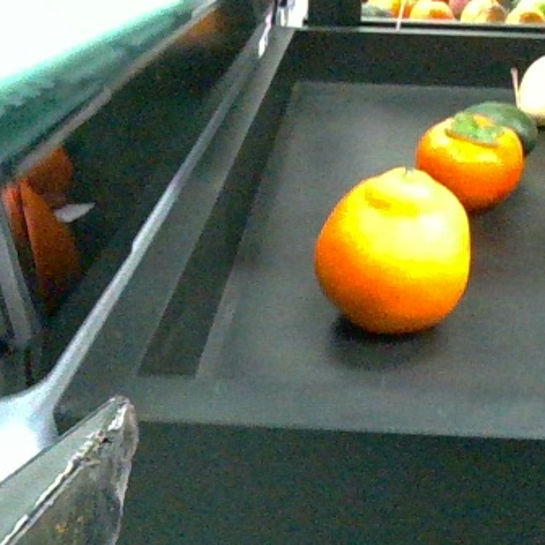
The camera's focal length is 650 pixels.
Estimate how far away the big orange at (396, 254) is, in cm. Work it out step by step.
Real span ≈ 9.2 cm
Opposite edges: (341, 310), (455, 196)
Apparent span = sqrt((455 - 341)^2 + (310 - 196)^2) = 161 px
Depth = focal length * real span / apparent span = 650 * 9.2 / 161 = 37.1 cm
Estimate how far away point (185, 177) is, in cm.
41.2
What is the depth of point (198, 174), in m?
0.417
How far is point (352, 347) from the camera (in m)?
0.366
